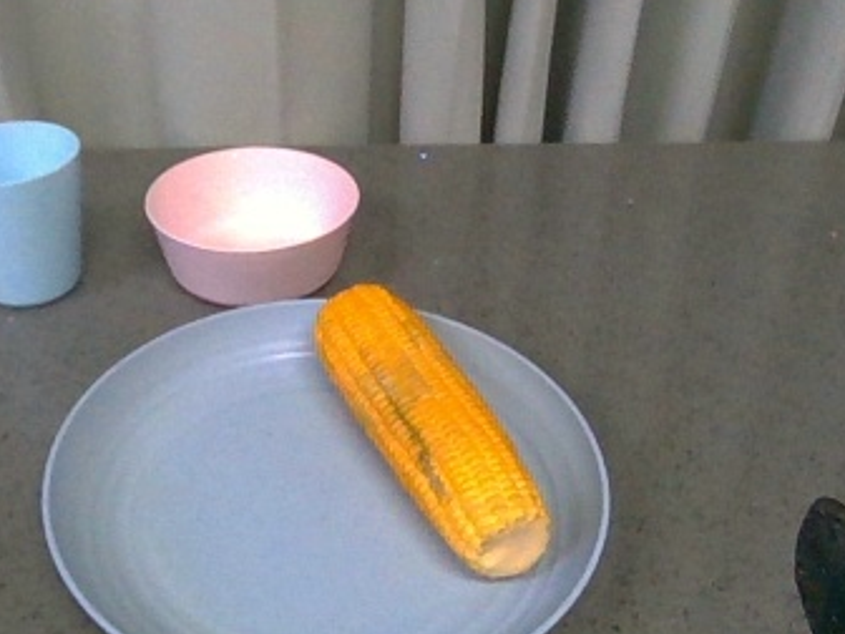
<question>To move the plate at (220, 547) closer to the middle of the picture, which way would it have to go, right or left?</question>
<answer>right</answer>
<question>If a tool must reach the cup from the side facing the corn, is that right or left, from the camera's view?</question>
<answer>right</answer>
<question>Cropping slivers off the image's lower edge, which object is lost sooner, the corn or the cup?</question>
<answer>the corn</answer>
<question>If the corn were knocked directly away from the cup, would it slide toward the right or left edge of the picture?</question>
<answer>right</answer>
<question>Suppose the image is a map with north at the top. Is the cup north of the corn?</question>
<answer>yes</answer>
